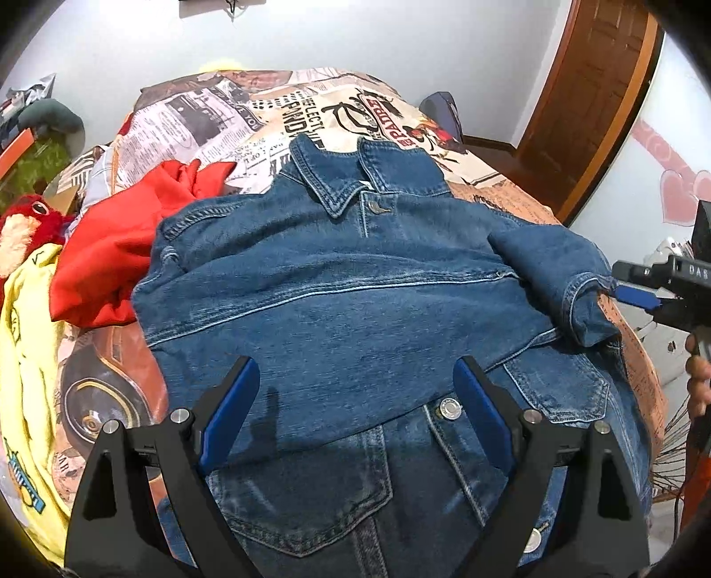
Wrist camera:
| viewer distance to the printed bed cover at (310, 102) (centimeters) | 45.9 |
| range to the blue denim jacket at (356, 284) (centimeters) | 20.7 |
| point (522, 266) depth (centimeters) | 24.6 |
